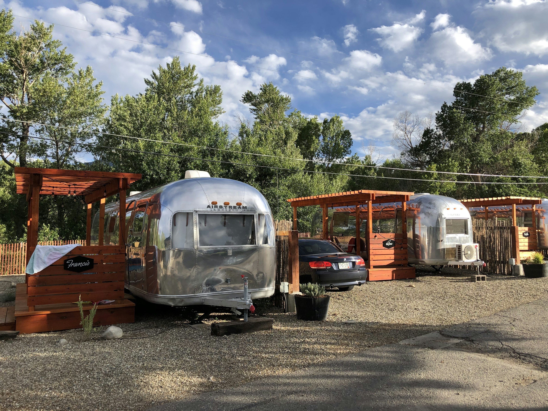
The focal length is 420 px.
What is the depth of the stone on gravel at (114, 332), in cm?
662.5
